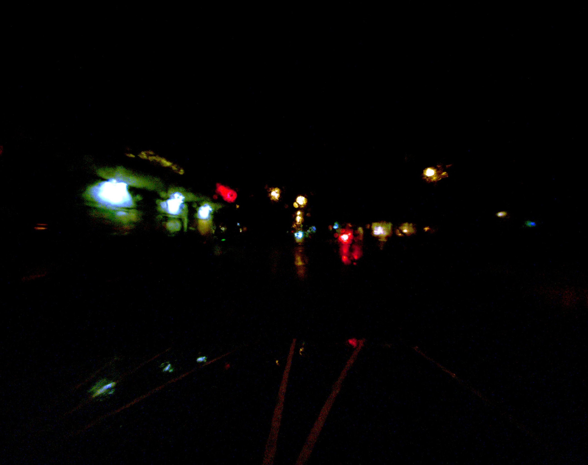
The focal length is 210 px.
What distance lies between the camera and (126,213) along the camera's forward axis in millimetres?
8684

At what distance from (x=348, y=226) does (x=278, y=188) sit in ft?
60.1

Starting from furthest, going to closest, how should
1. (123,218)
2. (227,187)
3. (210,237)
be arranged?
(227,187)
(210,237)
(123,218)

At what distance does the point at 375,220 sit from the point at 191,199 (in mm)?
27178

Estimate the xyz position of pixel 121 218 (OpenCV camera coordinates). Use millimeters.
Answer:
(-7136, -679, 8485)

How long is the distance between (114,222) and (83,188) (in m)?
1.59

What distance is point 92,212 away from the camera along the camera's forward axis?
7271 mm

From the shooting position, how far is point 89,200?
717 centimetres

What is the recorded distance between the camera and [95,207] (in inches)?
292

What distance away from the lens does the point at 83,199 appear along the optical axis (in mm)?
6988

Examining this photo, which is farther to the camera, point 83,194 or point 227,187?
point 227,187

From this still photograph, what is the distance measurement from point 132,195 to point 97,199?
1.70 metres

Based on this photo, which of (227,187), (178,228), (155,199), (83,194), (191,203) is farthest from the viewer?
(227,187)

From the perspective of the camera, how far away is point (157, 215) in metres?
10.7

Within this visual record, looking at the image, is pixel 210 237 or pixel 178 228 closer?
pixel 178 228

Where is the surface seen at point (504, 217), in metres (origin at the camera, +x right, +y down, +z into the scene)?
(9.56, -0.79, 9.44)

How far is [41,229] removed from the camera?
19.7ft

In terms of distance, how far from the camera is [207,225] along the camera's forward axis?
54.4 feet

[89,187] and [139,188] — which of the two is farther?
[139,188]

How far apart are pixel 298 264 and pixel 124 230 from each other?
7.75 m

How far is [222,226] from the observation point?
5338 centimetres

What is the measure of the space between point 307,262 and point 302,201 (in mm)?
39422

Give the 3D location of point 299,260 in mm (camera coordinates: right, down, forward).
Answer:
(246, 1472, 11740)
